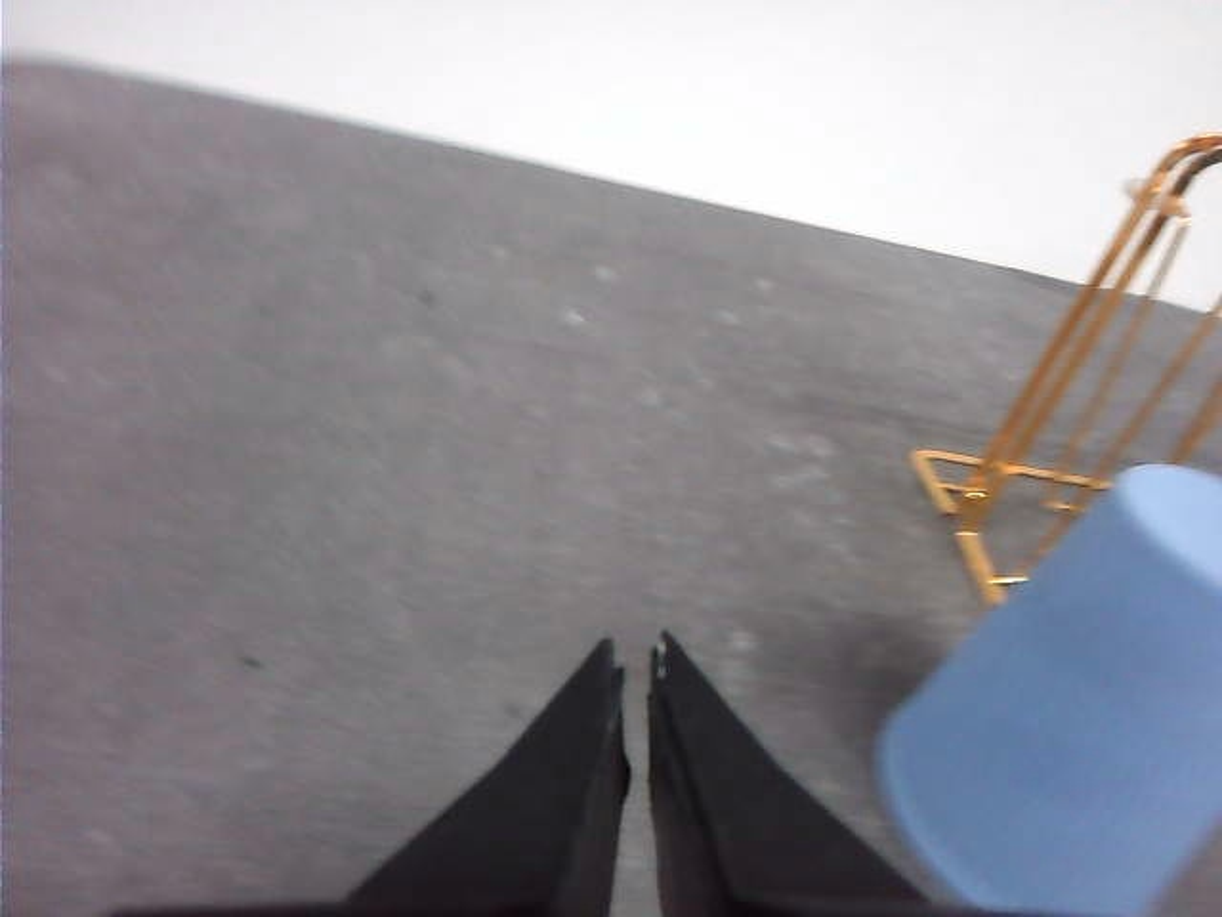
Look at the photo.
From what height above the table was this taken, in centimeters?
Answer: Around 20.2 cm.
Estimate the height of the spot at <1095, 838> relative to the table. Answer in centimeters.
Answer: Around 3.9 cm.
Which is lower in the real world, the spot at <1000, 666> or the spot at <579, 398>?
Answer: The spot at <579, 398>.
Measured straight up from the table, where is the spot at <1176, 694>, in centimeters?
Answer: Around 8.4 cm.
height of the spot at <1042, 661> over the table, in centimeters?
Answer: Around 6.8 cm.
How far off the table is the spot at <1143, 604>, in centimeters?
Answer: Around 9.7 cm.
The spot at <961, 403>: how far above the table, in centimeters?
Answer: Around 0.0 cm.
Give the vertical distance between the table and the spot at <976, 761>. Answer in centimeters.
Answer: Around 3.2 cm.
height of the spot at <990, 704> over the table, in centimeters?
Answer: Around 4.7 cm.
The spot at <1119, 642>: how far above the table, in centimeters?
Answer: Around 8.7 cm.
